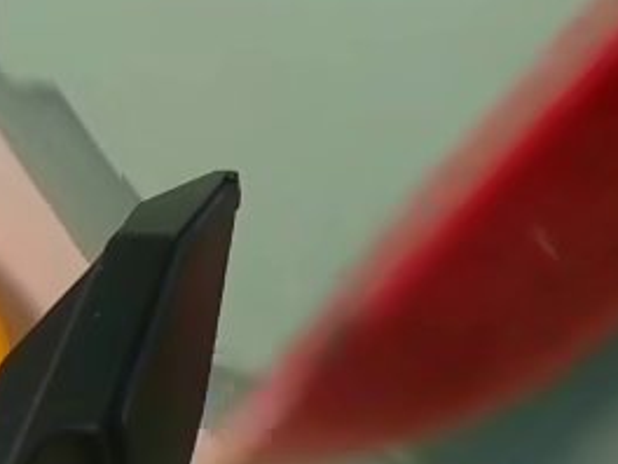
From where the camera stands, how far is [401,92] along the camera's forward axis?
211 mm

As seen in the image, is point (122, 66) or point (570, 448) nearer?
point (570, 448)

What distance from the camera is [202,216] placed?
0.11m

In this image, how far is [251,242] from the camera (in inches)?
9.10

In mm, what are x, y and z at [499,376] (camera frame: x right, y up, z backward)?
(33, -25, -159)

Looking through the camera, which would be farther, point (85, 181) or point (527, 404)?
point (85, 181)

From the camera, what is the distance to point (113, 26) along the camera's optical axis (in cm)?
26.0

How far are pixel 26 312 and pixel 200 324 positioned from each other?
171 mm

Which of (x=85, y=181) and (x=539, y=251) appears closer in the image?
(x=539, y=251)

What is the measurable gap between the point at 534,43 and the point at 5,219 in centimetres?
16.2

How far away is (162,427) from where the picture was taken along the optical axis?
9.7cm

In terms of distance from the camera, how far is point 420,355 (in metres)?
0.15

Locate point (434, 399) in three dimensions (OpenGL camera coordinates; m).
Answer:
(0.022, -0.029, -0.160)

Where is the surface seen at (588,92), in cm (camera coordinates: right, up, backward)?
(4.0, 2.0, -12.8)

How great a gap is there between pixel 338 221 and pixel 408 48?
0.143ft

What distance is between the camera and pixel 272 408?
160 millimetres

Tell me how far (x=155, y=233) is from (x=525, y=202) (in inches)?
2.33

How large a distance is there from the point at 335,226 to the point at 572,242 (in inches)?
3.27

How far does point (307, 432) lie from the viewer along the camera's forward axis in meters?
0.16

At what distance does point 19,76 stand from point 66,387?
20.9cm

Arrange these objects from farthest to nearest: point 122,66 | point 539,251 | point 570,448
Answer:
point 122,66 → point 570,448 → point 539,251

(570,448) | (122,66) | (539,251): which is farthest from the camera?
(122,66)

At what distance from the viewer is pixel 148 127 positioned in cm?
25.1
